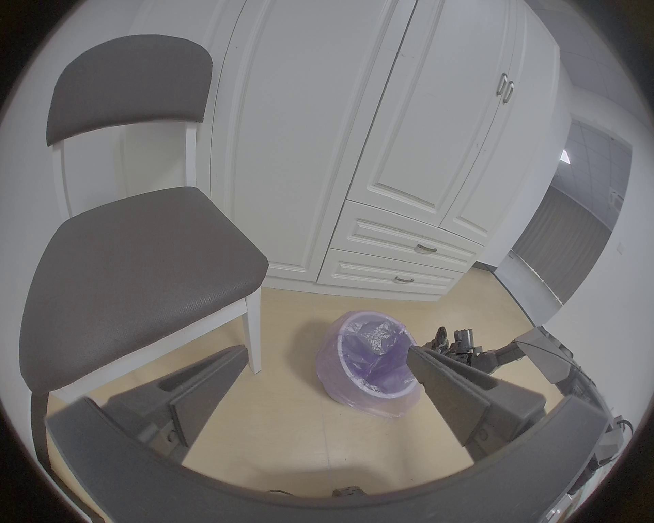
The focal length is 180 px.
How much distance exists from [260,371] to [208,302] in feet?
1.43

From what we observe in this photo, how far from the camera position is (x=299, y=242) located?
59.6 centimetres

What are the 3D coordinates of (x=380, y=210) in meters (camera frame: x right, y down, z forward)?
(0.174, -0.168, 0.547)

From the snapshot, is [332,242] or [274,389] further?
[332,242]

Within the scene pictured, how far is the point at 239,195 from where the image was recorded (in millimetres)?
465

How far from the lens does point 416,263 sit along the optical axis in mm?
726

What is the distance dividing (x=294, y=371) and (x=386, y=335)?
12.25 inches

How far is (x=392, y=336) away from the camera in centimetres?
45.0

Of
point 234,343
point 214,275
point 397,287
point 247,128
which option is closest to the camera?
point 214,275

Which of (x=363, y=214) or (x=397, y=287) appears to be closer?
(x=363, y=214)

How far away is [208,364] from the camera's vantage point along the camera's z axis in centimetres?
6.3

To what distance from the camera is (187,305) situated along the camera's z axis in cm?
14.7

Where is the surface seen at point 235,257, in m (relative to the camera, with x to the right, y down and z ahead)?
(-0.119, -0.006, 0.216)

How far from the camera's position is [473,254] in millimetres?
739

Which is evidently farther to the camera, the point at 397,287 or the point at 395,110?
the point at 397,287

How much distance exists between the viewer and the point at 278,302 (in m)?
0.70

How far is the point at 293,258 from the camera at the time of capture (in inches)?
25.05

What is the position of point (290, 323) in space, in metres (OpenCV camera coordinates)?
(-0.137, 0.232, 0.639)

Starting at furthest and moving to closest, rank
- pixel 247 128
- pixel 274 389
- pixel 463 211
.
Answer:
pixel 463 211 > pixel 274 389 > pixel 247 128

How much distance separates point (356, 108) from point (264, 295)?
0.71 meters

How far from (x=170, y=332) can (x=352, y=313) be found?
0.40 metres

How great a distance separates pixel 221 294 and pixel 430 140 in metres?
0.62

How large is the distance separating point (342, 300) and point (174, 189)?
28.94 inches
